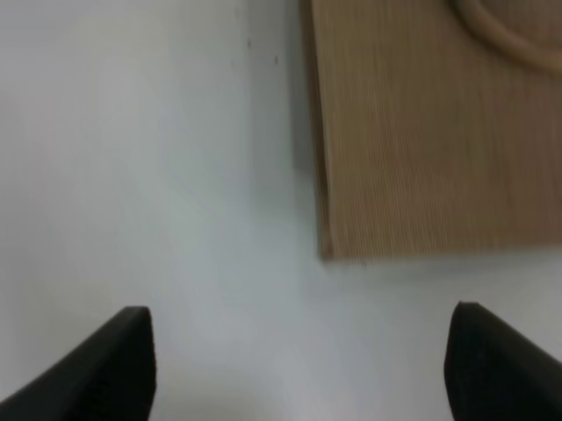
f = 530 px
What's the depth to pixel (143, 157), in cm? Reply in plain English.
The depth of pixel (143, 157) is 39.2 cm.
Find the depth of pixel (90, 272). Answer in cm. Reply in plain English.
The z-distance from the camera to pixel (90, 272) is 38.8 cm.
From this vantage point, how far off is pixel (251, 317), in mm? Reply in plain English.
Seen from the camera, pixel (251, 317) lies at a depth of 389 mm.
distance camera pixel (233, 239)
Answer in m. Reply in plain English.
In camera coordinates, pixel (233, 239) has a depth of 0.391 m.
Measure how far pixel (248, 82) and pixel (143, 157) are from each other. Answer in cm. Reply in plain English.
In the real scene, pixel (248, 82) and pixel (143, 157) are separated by 9.5 cm, point to point.
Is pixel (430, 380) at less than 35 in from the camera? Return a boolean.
true
